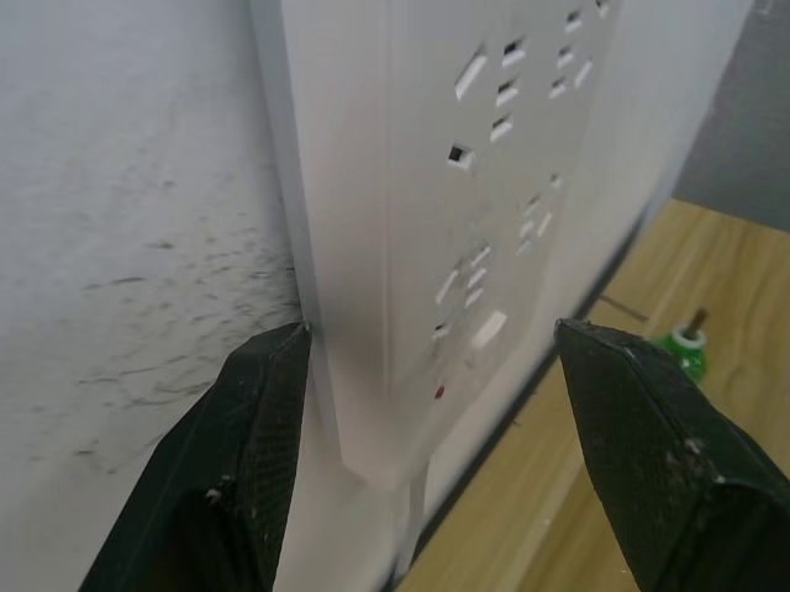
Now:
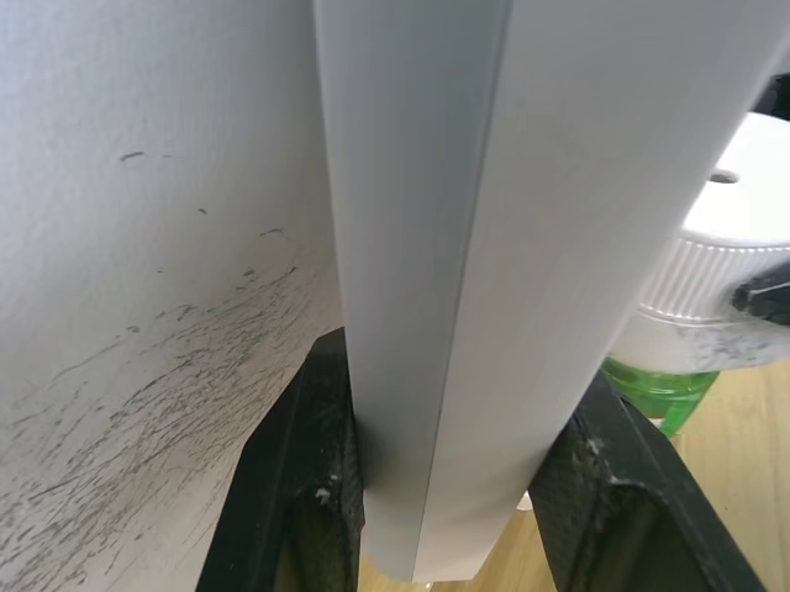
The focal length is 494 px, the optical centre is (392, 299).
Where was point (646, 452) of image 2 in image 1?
on the gripper
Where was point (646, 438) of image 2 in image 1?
on the gripper
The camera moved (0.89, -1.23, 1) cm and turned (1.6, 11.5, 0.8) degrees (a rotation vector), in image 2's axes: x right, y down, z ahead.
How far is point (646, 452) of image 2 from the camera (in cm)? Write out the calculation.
Same point in image 1: it moves with the camera, so can't triangulate
Depth by eye ≈ 6.1 cm
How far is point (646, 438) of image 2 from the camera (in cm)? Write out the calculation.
Same point in image 1: it moves with the camera, so can't triangulate
Depth by eye ≈ 6.2 cm
